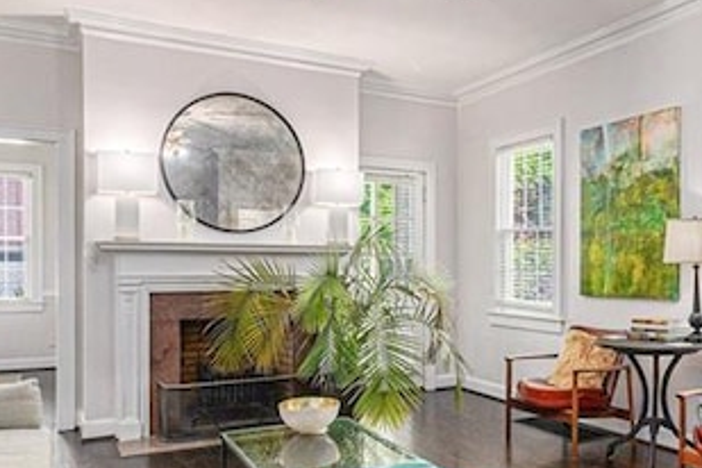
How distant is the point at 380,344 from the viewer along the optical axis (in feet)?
12.0

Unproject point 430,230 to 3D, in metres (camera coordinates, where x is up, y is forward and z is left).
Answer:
(0.03, 6.83, -0.75)

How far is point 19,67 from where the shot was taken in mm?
5689

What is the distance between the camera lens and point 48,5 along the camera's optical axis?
5141 mm

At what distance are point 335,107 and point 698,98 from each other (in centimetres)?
283

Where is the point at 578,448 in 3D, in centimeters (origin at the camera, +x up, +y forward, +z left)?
(-133, 440, -140)

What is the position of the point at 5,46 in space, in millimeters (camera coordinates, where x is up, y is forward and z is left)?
(1282, 5657, 2314)

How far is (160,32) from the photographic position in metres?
5.45

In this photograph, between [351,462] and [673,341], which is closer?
[351,462]

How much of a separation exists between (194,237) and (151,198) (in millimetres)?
385

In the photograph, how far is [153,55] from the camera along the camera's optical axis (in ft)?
18.0

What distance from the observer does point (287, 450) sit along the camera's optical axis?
10.0ft

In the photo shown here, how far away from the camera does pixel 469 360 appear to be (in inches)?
262

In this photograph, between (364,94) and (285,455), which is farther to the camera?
(364,94)

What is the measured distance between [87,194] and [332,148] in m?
1.76

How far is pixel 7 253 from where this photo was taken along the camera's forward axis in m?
9.09

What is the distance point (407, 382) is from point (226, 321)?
2029 millimetres

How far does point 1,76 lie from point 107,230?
4.36 feet

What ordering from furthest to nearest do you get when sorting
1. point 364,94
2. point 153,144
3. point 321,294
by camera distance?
point 364,94, point 153,144, point 321,294

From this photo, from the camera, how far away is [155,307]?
5.35 metres

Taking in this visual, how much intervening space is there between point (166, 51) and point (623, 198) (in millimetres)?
3327

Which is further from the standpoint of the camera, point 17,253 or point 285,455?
point 17,253

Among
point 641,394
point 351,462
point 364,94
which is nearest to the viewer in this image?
point 351,462
